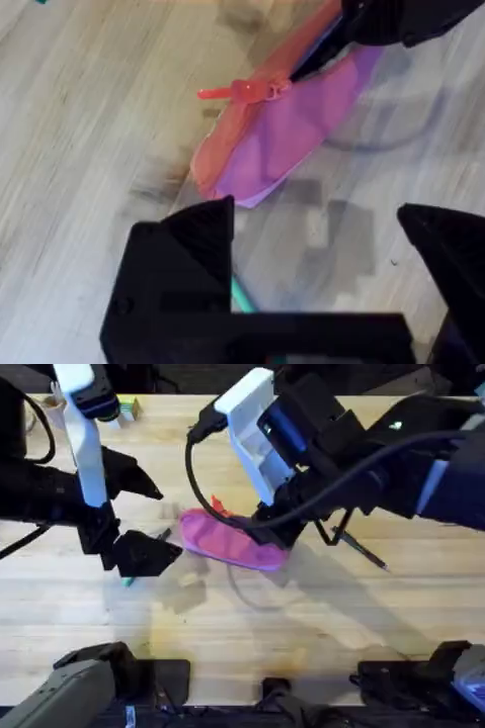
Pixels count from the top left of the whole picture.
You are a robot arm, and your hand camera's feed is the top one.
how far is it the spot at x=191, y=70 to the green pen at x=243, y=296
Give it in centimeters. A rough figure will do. Just about 23 cm.
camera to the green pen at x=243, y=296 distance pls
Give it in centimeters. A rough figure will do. It's 35 cm away.
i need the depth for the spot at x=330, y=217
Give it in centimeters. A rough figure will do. It's 37 cm away.
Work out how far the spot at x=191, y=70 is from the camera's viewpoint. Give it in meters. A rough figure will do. I'd estimate 0.37 m.
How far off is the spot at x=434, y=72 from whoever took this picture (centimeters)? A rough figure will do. 38 cm.
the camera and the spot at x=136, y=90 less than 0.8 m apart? Yes
